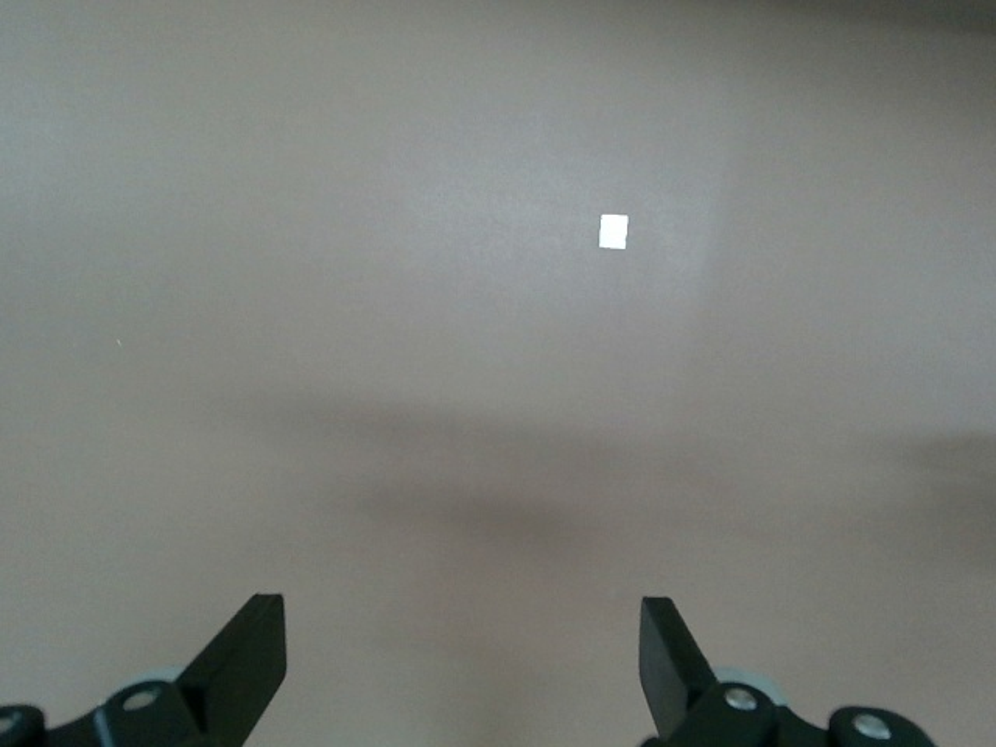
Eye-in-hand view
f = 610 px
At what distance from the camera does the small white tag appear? About 54.1 cm.
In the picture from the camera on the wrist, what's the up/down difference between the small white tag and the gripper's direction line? Up by 16.4 cm.
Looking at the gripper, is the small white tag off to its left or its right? Right.
